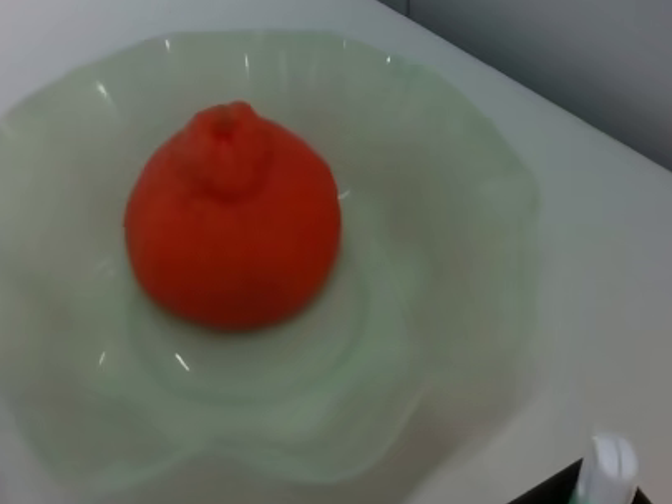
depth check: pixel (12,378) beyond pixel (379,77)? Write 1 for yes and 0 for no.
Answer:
0
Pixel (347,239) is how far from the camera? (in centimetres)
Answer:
About 41.5 centimeters.
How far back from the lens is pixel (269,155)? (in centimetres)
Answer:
It's 37.0 centimeters away.
